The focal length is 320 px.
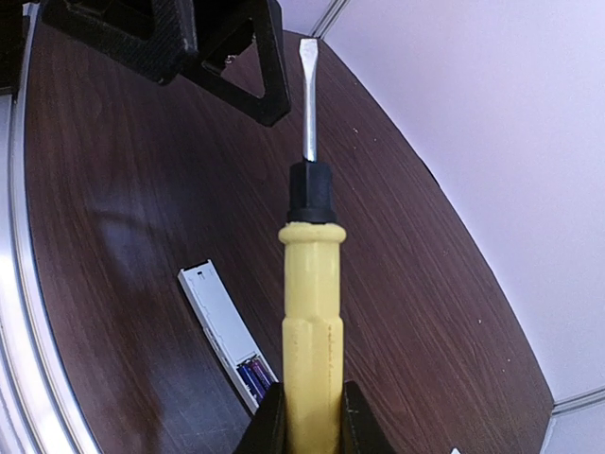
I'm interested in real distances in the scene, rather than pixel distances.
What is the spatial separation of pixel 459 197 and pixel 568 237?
10.40 inches

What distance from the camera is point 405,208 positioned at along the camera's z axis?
531mm

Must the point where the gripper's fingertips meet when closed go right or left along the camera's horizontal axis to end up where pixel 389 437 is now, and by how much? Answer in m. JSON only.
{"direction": "right", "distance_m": 0.088}

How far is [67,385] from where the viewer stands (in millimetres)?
171

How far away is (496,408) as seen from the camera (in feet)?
1.301

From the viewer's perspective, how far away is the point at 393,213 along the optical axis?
501 mm

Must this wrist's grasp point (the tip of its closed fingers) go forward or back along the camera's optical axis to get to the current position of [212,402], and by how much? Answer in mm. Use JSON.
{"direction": "forward", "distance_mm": 134}

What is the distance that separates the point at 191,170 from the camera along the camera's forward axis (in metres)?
0.336

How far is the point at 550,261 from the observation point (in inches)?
21.05

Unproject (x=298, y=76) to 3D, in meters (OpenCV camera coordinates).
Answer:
(-0.017, -0.293, 0.588)

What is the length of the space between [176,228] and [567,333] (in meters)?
0.768

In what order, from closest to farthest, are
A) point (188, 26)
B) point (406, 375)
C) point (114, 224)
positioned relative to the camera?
point (188, 26) < point (114, 224) < point (406, 375)

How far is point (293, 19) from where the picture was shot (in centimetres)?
74.5

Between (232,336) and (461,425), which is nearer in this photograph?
(232,336)

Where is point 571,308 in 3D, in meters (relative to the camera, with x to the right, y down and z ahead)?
(0.564, 0.179, 0.506)

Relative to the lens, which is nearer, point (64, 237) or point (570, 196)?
point (64, 237)

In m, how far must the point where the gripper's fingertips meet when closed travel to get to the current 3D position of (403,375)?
0.300

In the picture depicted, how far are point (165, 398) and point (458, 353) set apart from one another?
39.6 cm

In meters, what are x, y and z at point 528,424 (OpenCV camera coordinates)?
(0.418, 0.376, 0.421)

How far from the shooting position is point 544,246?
1.772 feet

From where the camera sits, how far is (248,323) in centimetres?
28.2

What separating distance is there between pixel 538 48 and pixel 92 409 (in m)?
0.850

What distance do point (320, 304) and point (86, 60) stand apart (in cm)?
46.7

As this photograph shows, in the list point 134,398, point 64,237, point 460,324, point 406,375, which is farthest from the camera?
point 460,324

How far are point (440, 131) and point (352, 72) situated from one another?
0.901 feet

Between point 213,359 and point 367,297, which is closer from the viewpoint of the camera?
point 213,359

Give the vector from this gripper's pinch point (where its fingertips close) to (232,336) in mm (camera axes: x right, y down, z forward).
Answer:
(-62, 36, 153)
